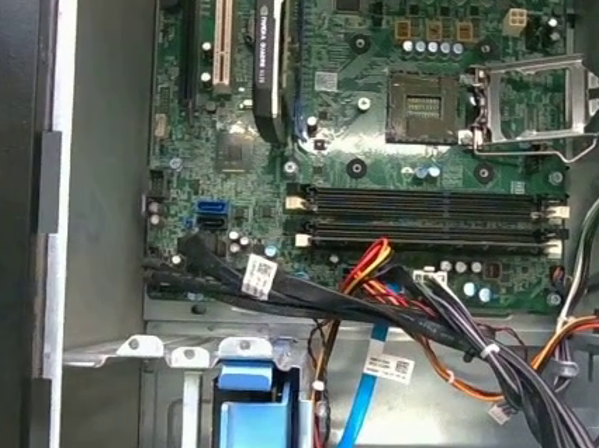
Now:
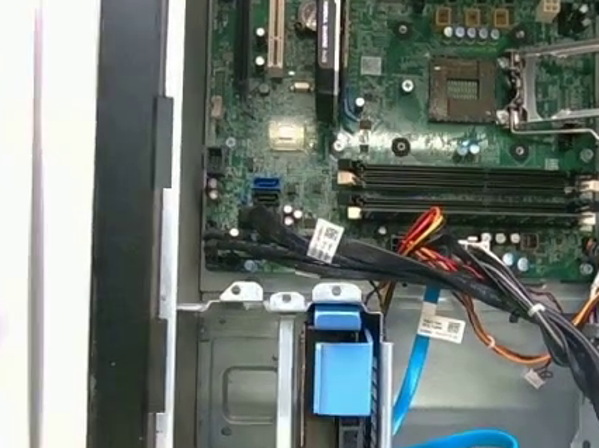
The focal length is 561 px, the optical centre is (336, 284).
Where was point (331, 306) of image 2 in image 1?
[239, 363]
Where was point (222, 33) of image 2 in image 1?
[168, 46]
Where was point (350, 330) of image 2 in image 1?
[259, 391]
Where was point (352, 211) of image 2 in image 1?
[300, 239]
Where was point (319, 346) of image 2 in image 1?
[226, 407]
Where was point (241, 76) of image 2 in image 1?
[185, 93]
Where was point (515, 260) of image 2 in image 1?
[476, 290]
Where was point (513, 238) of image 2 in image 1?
[475, 267]
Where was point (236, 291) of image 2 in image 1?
[135, 345]
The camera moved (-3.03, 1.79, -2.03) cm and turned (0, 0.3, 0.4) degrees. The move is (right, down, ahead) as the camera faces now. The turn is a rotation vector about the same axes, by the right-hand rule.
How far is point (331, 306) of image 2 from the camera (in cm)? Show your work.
Same point in image 1: (239, 363)
Lens distortion: small
Corrected for the turn = (239, 363) rotated by (0, -0.3, -0.4) degrees = (237, 364)
Disparity in x = 237 - 331 = -94 px
Pixels from centre = 237 - 336 = -99 px
Depth = (focal length * move right - pixels from centre * move ahead) / disparity = (561 * (-3.03) - (-99) * (-2.03)) / (-94) = (-1699.83 - 200.97) / (-94) = -1900.8 / (-94) = 20.2 cm
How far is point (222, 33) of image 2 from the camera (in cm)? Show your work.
Same point in image 1: (168, 46)
Lens distortion: small
Corrected for the turn = (168, 46) rotated by (0, -0.3, -0.4) degrees = (163, 47)
Disparity in x = 163 - 222 = -59 px
Pixels from centre = 163 - 336 = -173 px
Depth = (focal length * move right - pixels from centre * move ahead) / disparity = (561 * (-3.03) - (-173) * (-2.03)) / (-59) = (-1699.83 - 351.19) / (-59) = -2051.02 / (-59) = 34.8 cm
